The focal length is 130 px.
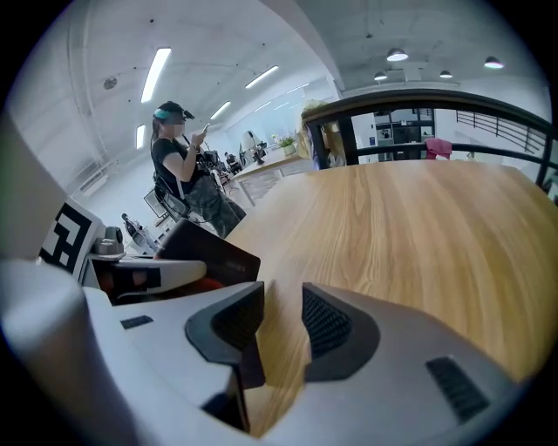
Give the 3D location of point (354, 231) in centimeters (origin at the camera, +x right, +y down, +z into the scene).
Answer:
(13.7, 2.4, 23.4)

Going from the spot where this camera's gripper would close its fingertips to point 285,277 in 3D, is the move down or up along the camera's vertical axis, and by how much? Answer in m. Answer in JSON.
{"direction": "down", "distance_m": 0.049}

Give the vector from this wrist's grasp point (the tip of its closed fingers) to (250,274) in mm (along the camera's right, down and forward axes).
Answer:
(-42, 31, 78)

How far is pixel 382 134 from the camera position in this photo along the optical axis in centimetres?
428.9

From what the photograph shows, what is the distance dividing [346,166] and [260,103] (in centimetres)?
548.7

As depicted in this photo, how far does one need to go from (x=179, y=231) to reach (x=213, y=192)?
32.52 inches

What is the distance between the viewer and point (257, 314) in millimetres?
87

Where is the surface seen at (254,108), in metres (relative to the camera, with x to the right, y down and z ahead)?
(-1.128, -4.274, 4.130)

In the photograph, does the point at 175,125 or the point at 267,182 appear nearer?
the point at 175,125

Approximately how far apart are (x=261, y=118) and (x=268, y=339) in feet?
19.34

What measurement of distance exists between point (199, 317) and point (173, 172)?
94.6 centimetres

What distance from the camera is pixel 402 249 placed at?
0.16 meters

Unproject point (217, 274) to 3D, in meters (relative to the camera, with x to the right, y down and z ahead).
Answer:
(-0.083, 0.071, 0.148)

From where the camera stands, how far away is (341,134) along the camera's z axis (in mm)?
494

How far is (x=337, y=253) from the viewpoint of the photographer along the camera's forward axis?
213mm

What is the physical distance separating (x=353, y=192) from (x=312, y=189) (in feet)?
0.46

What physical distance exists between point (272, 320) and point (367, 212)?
270 millimetres

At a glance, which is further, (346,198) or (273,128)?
(273,128)

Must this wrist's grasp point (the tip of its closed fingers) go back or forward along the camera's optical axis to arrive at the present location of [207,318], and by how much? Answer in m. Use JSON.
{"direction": "back", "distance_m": 0.058}

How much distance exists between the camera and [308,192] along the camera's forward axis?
0.43m

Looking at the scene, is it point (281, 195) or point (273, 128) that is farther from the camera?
point (273, 128)

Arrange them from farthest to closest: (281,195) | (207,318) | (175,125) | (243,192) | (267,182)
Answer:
(267,182) > (243,192) > (175,125) > (281,195) > (207,318)

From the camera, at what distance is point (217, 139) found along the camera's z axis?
491.4 centimetres

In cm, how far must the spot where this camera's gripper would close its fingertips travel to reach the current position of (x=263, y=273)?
14.5

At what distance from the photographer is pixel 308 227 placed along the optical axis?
293 mm

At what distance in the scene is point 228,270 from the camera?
6.38 inches

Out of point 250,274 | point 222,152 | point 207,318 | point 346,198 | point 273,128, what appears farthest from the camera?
point 222,152
